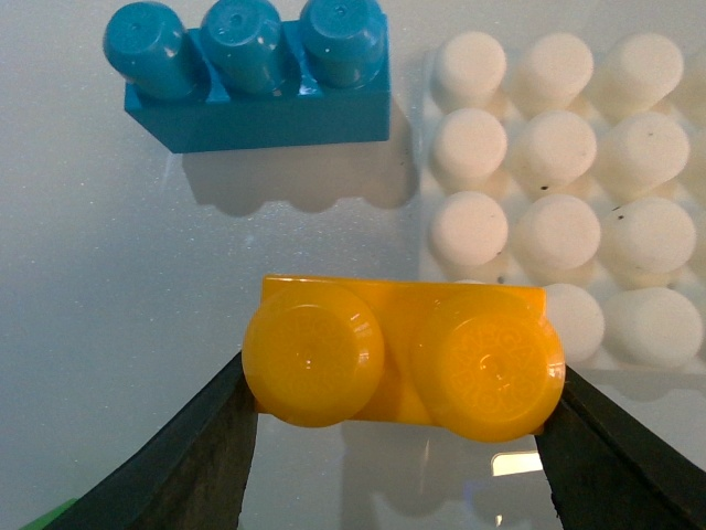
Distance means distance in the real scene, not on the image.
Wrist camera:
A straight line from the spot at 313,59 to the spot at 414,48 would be 7.9 centimetres long.
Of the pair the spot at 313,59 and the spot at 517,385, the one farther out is the spot at 313,59.
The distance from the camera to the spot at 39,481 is 17.7 centimetres.
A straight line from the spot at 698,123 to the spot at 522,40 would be 7.9 centimetres long.
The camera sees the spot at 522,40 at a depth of 19.6 centimetres.
